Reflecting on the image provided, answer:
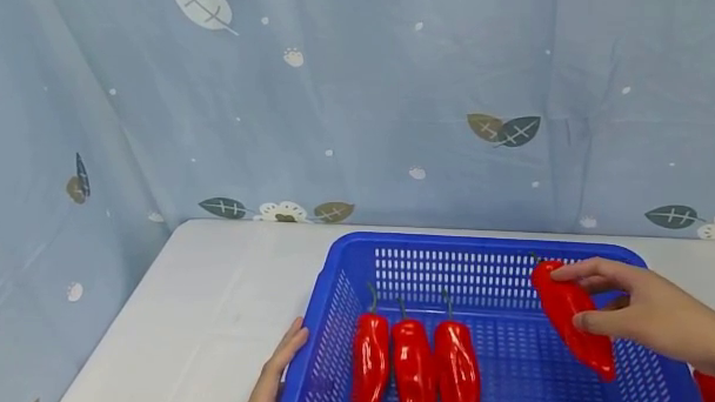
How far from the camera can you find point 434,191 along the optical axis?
74.4cm

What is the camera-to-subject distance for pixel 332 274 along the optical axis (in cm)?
61.2

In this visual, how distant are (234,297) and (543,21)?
0.52 metres

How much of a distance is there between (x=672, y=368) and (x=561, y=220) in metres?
0.30

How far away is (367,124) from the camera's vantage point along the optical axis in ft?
2.21

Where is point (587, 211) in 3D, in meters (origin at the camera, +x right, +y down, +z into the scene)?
(0.312, 0.016, 0.726)

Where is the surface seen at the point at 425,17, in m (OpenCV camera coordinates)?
(0.072, -0.218, 0.555)

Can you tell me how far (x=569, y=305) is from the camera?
19.95 inches

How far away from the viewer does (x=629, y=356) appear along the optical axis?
0.56 meters

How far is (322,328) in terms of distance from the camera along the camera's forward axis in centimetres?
56.7

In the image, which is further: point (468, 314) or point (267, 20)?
point (468, 314)

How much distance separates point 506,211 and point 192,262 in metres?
0.44

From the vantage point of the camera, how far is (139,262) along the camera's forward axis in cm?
78.9

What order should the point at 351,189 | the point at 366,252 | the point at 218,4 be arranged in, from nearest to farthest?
the point at 218,4
the point at 366,252
the point at 351,189

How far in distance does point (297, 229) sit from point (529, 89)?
406 mm

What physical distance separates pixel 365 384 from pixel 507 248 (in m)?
0.22

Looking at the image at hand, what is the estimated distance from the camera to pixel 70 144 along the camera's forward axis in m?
0.65

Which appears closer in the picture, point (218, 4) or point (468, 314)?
point (218, 4)

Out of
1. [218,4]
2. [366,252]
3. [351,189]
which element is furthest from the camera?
[351,189]

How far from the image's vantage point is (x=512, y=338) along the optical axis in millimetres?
640

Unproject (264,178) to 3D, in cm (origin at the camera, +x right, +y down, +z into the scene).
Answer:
(-12.8, -3.7, 77.9)

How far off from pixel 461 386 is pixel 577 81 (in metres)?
0.38
